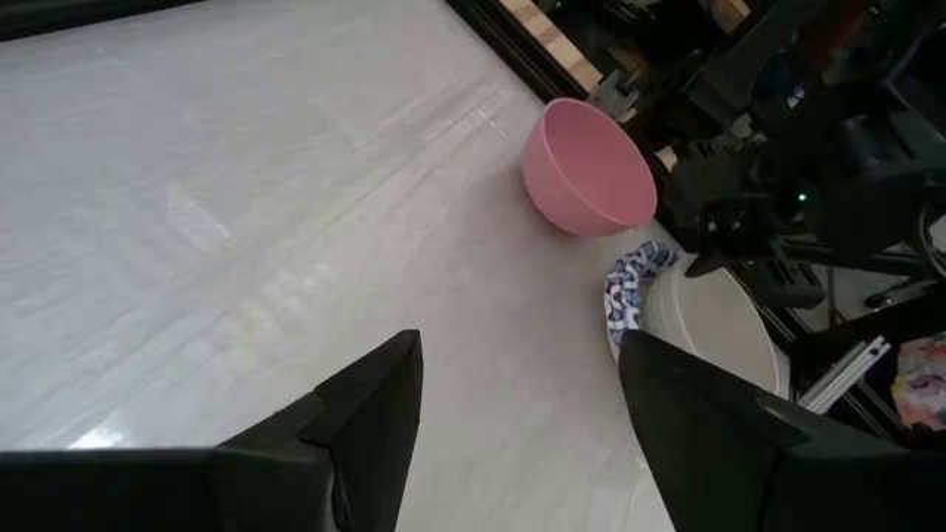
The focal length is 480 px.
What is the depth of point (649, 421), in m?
0.091
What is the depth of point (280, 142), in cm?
36.1
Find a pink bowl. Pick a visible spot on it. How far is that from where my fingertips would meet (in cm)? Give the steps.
Where the fingertips would meet: at (522, 354), depth ≈ 11.0 cm
Pink bowl: at (591, 166), depth ≈ 51.9 cm
Forward = object depth - fingertip depth = 51.9 - 11.0 = 40.9 cm
Right of the fingertips ≈ 11.4 cm
Down from the fingertips ≈ -13.2 cm
Total distance = √(forward² + right² + down²) = √(40.9² + 11.4² + (-13.2)²) = 44.5 cm
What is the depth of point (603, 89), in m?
0.645
